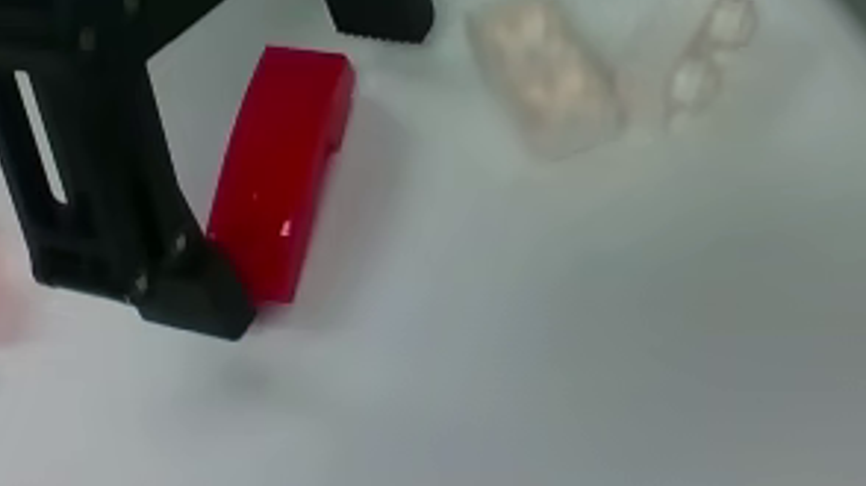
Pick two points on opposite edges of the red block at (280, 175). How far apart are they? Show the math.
Physical span: about 1.7 cm
Edges: (225, 159), (323, 189)
Span in the image = sqrt((323 - 225)^2 + (189 - 159)^2) = 102 px
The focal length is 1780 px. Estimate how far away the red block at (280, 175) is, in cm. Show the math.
Distance from the camera = focal length * physical span / span in the image = 1780 * 1.7 / 102 = 29.7 cm
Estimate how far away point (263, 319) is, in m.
0.299
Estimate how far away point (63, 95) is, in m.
0.236
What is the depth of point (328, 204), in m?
0.312
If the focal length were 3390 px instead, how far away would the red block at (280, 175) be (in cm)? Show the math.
Distance from the camera = focal length * physical span / span in the image = 3390 * 1.7 / 102 = 56.5 cm
